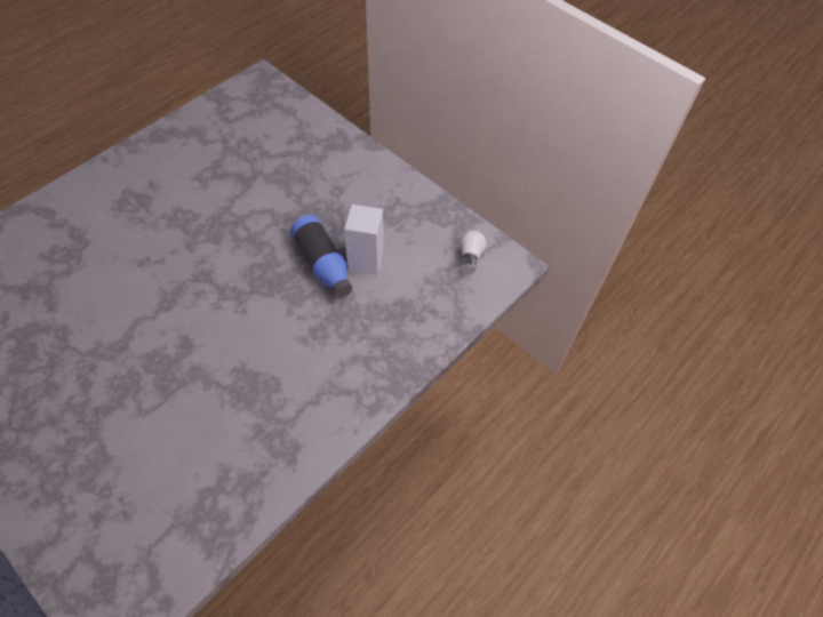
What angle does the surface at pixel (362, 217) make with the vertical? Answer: 90°.
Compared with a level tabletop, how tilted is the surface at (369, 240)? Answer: 90°.
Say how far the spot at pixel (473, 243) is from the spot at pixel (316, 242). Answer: 252 mm.
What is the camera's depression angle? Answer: 58°.
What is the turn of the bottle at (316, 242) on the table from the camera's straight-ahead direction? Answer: 32°.
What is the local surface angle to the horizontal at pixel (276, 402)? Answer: 0°.
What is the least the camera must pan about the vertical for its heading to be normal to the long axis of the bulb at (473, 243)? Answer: 77°.
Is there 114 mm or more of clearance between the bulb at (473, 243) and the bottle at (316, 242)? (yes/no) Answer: Yes.
